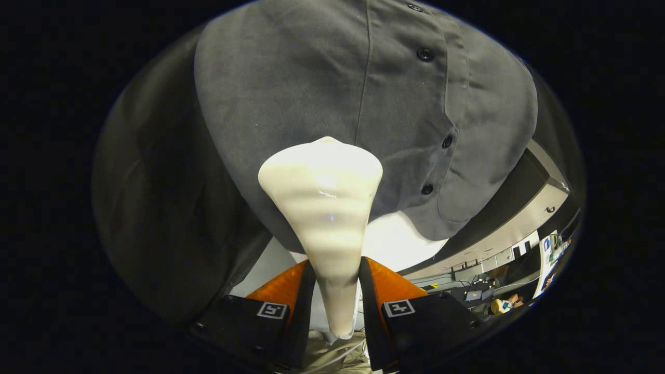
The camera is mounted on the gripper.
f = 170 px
[request] For this image, is the garment steamer at (324, 208) less than 24 cm away from the camera? True or false?
[reply] True
[request] For this image, is the grey shirt at (312, 78) less than 6.1 cm away from the camera? True or false?
[reply] False
[request] For this image, is the point at (209, 123) less than 6.6 cm away from the camera? True or false?
[reply] False
[request] For this image, is the point at (295, 126) less than 30 cm away from the camera? True or false?
[reply] True
[request] For this image, is the point at (434, 115) less than 30 cm away from the camera? True or false?
[reply] True
